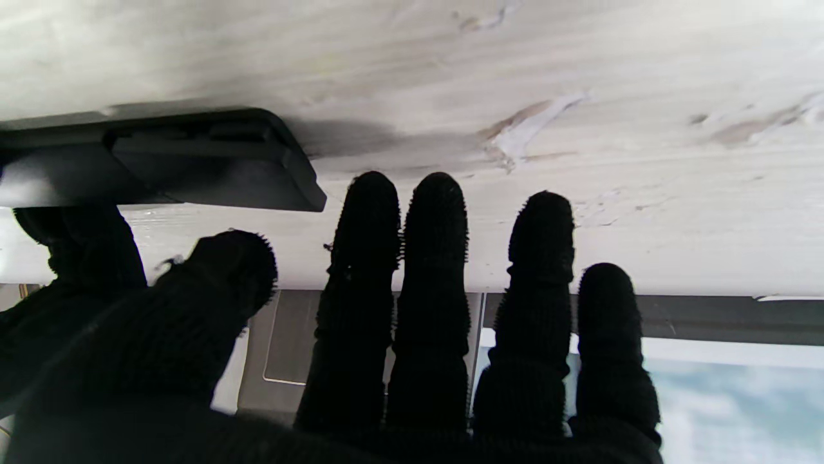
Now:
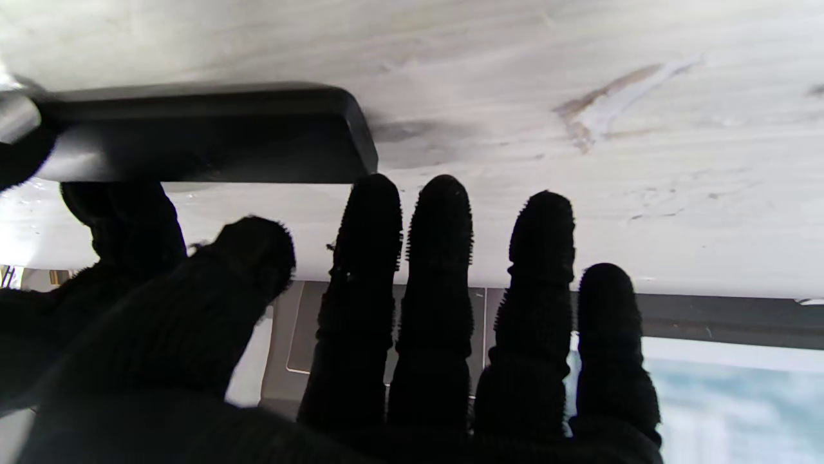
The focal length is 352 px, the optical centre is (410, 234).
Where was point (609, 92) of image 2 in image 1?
[513, 123]
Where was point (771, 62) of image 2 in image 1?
[648, 98]
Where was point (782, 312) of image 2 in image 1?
[740, 309]
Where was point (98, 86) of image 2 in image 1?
[38, 117]
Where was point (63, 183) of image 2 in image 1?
[15, 208]
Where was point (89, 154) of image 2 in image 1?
[37, 180]
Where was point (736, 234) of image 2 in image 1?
[672, 241]
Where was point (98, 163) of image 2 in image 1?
[46, 189]
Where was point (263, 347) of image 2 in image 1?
[241, 357]
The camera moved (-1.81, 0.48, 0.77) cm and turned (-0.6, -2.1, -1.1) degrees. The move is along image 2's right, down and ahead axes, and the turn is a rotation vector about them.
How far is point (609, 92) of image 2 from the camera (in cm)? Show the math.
Same point in image 1: (513, 123)
Lens distortion: small
Without the rotation = (513, 123) rotated by (0.6, 2.1, 1.1) degrees = (530, 120)
Parallax in x = 530 - 609 = -79 px
Pixels from centre = 530 - 410 = 120 px
Depth = (focal length * move right - pixels from centre * move ahead) / parallax = (352 * (-1.81) - 120 * 0.77) / (-79) = (-637.12 - 92.4) / (-79) = -729.52 / (-79) = 9.2 cm
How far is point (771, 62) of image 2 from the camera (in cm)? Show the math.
Same point in image 1: (648, 98)
Lens distortion: too large to triangulate
Estimated depth ≈ 7.8 cm
